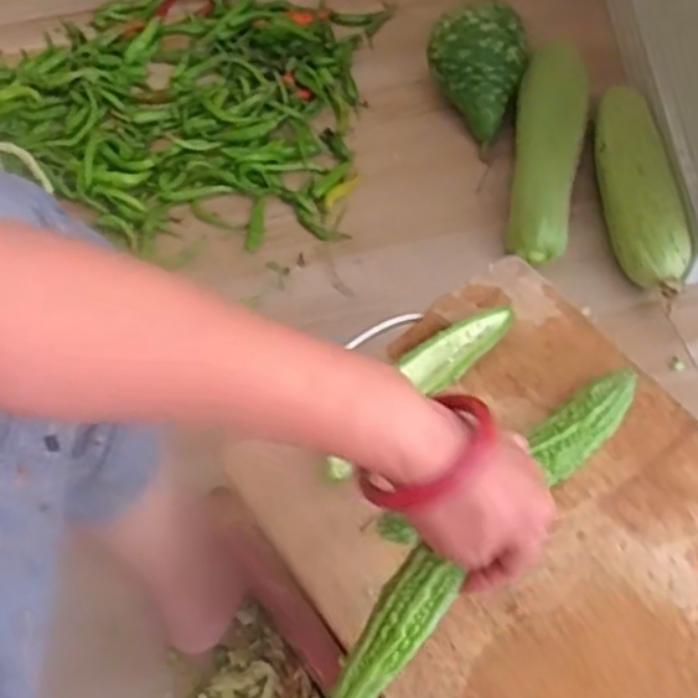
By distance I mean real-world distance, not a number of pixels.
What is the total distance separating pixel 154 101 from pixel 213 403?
877 millimetres

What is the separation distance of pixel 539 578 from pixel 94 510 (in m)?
0.290

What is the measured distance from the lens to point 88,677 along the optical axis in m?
0.723

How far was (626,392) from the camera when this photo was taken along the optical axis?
55.9cm

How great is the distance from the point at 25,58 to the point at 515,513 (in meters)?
1.043

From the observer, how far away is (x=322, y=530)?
52.7 centimetres

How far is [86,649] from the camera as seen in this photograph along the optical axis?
0.734m

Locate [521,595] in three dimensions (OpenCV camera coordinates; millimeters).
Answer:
(111, 159, 508)

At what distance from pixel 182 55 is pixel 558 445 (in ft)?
2.762

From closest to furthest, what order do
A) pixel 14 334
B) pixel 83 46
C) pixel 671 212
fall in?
pixel 14 334 < pixel 671 212 < pixel 83 46

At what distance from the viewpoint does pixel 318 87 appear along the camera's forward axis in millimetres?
1072

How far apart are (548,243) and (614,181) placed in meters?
0.119

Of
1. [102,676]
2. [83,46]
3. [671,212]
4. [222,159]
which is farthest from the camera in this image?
[83,46]

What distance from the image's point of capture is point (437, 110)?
1.061 meters

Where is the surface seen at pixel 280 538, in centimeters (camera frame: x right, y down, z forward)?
(-4.4, 12.3, 51.4)

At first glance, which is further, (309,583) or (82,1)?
(82,1)

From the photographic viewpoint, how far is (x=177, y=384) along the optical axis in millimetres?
333

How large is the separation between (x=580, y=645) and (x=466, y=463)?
0.661ft

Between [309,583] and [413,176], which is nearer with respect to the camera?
[309,583]

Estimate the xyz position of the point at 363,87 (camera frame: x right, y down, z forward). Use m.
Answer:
(0.020, -0.357, 1.092)

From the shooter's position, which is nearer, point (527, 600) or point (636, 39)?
point (527, 600)

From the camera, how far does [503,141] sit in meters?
1.023

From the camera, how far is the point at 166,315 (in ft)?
1.063
